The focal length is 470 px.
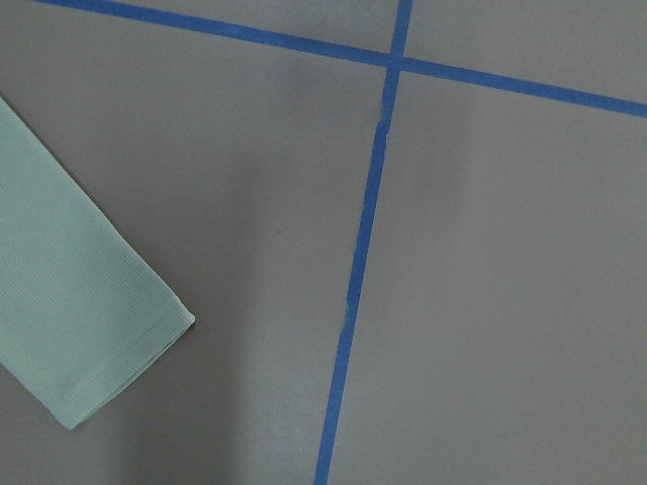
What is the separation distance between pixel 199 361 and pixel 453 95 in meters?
0.270

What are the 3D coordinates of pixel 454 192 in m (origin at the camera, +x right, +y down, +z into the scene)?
(0.096, -0.036, 0.347)

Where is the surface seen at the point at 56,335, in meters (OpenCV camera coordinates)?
(-0.194, 0.069, 0.336)

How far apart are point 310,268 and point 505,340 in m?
0.156

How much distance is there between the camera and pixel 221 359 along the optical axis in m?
0.342

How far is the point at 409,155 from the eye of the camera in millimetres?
345

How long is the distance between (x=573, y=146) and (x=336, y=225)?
0.617ft

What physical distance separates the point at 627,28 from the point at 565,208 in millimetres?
143

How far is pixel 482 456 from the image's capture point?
353mm

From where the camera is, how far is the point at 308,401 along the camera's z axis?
346mm

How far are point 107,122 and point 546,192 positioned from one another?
326mm

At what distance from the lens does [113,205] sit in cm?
33.7

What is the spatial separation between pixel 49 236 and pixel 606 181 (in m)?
0.412

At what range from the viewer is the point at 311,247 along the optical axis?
344mm

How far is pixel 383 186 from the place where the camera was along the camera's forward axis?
345 mm

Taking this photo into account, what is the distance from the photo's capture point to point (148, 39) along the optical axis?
13.20 inches

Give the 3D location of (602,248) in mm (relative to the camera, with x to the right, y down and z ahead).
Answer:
(210, 5, 353)

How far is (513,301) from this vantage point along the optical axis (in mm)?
351
